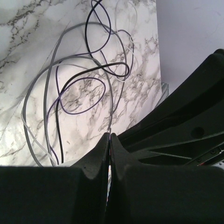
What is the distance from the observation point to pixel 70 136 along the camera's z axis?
0.263 m

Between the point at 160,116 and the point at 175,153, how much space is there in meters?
0.041

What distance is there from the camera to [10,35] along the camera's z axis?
0.565ft

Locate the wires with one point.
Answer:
[79, 88]

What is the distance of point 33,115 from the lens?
0.672ft

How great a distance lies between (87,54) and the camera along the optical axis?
0.881 feet

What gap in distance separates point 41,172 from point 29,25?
0.198 metres

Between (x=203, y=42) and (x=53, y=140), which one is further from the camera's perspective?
(x=203, y=42)

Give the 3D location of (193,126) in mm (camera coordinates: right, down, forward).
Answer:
(61, 11, 136)

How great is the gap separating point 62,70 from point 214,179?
0.744ft

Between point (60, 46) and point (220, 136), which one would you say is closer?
point (220, 136)

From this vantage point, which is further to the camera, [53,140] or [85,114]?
[85,114]

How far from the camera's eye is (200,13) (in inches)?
19.89

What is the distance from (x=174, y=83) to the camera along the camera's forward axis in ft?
2.205

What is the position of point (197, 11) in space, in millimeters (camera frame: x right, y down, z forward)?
(239, -280, 505)

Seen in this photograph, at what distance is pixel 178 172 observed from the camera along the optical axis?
1.30 inches

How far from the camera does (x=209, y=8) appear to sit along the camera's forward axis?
0.490 meters

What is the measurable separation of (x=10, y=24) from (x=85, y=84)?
0.126 m
